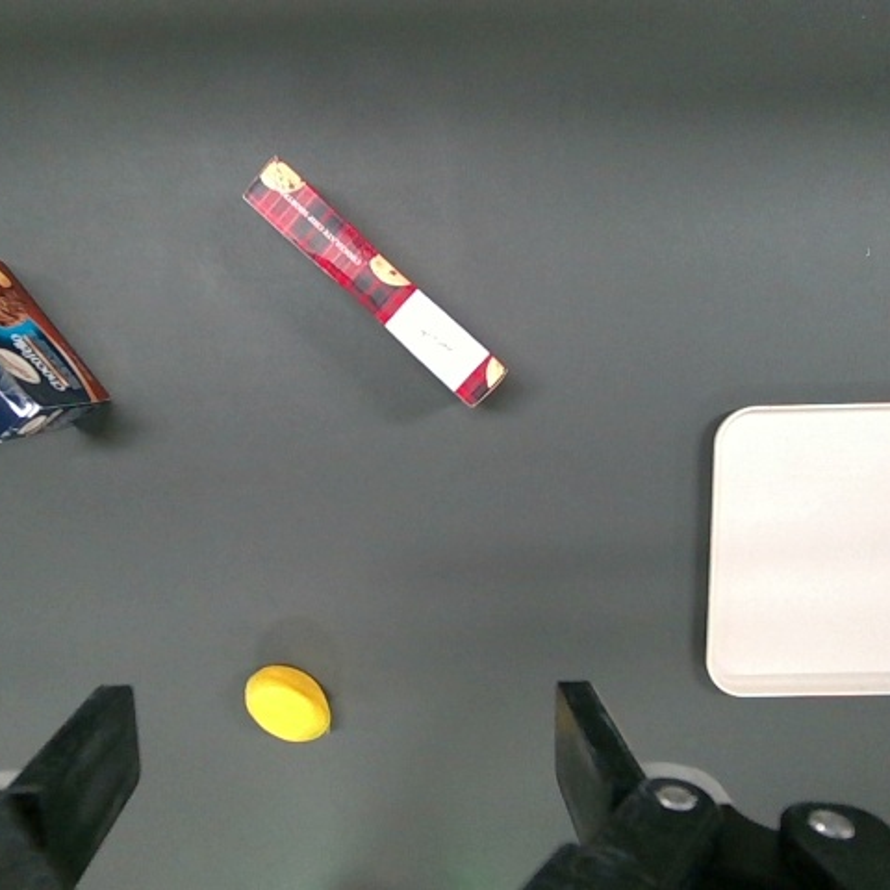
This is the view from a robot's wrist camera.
Q1. So how far away from us is the red cookie box located at (373,282) in this picture? Use centimeters. Format: JSON
A1. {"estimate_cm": 52.6}

Q2. The yellow disc located at (290,701) — how wide is it in reality? Use centimeters. Format: JSON
A2. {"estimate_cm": 7.5}

Q3. Please report the distance between the lens and the yellow disc located at (290,701). Use centimeters. Format: JSON
A3. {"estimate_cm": 63.1}

Q4. Can you measure the pale pink tray located at (851,546) to the yellow disc located at (290,701)? Use centimeters. Format: JSON
A4. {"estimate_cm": 51.2}

